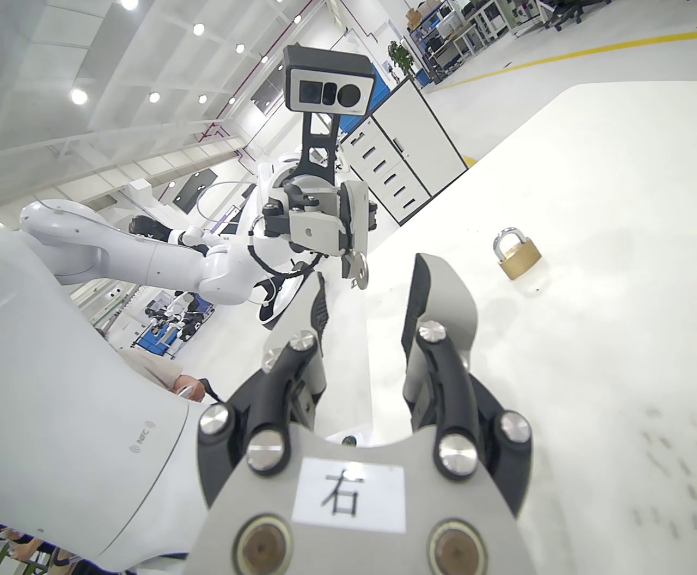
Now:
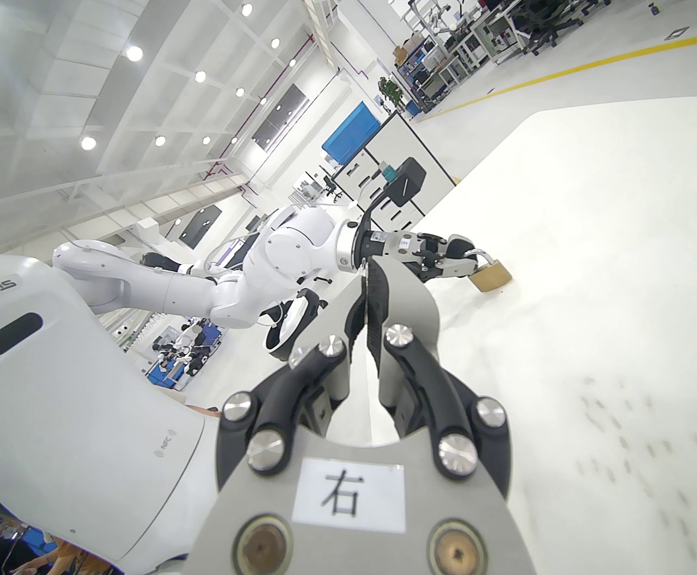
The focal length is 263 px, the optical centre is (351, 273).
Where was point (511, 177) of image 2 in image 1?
[548, 155]
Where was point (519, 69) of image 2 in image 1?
[539, 44]
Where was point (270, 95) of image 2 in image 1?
[272, 53]
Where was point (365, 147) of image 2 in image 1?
[372, 114]
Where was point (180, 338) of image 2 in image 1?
[172, 305]
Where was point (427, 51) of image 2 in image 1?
[442, 16]
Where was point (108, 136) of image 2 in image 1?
[100, 90]
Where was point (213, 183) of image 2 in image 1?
[209, 146]
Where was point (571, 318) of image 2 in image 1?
[629, 330]
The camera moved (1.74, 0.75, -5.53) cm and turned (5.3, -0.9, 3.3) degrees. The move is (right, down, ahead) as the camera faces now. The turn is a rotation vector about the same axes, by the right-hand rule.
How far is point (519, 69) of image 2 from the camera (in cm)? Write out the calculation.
Match in image 1: (539, 44)
Lens distortion: too large to triangulate
Depth ≈ 325.6 cm
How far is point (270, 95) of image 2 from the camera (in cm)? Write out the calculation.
Match in image 1: (272, 53)
Lens distortion: too large to triangulate
Depth ≈ 536.9 cm
